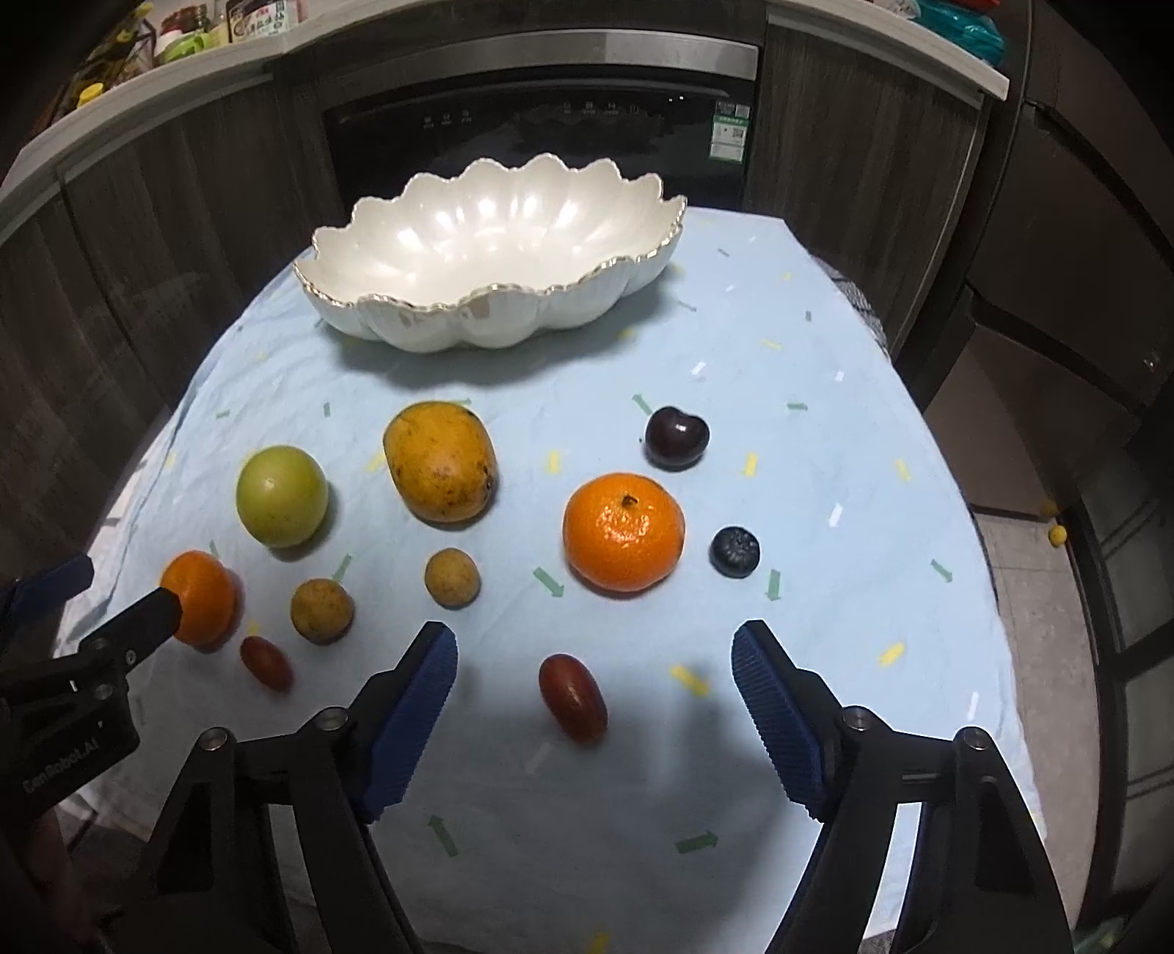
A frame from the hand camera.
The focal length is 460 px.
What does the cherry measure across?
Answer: 2.9 centimeters
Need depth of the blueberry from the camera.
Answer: 17.8 centimeters
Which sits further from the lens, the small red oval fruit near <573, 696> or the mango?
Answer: the mango
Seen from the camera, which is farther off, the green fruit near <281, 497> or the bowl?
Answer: the bowl
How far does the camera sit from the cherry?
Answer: 20.2 centimeters
